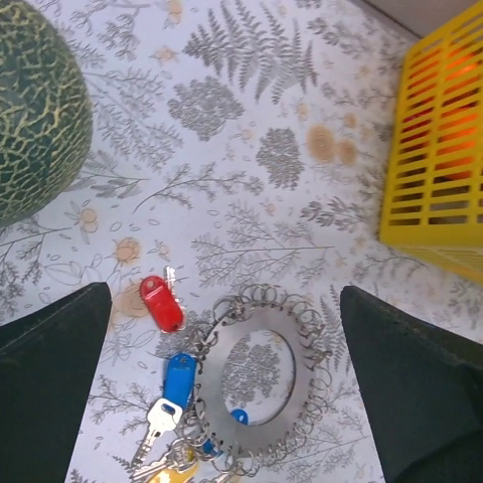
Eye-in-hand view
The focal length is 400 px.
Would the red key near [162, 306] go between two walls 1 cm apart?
nope
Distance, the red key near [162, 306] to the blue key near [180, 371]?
5.4 cm
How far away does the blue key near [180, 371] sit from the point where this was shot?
31.2 cm
